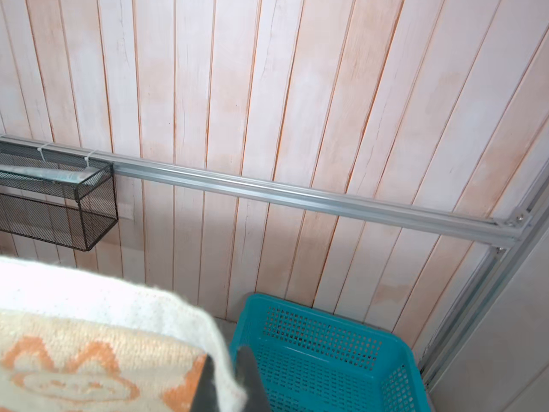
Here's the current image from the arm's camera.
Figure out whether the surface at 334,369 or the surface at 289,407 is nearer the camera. the surface at 289,407
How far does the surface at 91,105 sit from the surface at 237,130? 30.1 centimetres
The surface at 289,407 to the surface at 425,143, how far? 53.0 centimetres
